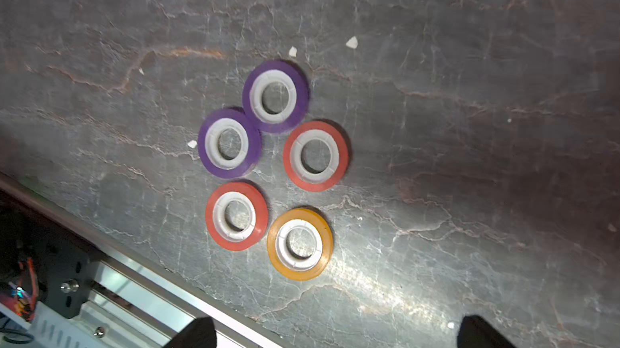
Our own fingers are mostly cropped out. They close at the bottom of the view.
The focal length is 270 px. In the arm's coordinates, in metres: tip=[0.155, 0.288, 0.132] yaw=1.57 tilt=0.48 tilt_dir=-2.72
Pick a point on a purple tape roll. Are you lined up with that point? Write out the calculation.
Purple tape roll: pixel (274, 71)
Where the gripper would land: (366, 244)
Error right in the image ~ -0.073 m
Error up in the image ~ 0.129 m
Image right, in the arm's axes = (cos(yaw), sin(yaw)) = (cos(1.57), sin(1.57)) = (0.001, 1.000)
Image up, in the arm's axes = (-sin(yaw), cos(yaw)) = (-1.000, 0.001)
Move = error right * image right + error up * image up = -0.073 * (0.001, 1.000) + 0.129 * (-1.000, 0.001) = (-0.129, -0.073) m
New position = tip + move = (0.155, 0.288) + (-0.129, -0.073) = (0.026, 0.215) m
Distance to move = sqrt((-0.129)**2 + (-0.073)**2) = 0.148 m
Lined up (within 0.02 m)? 0.148 >= 0.02, so no
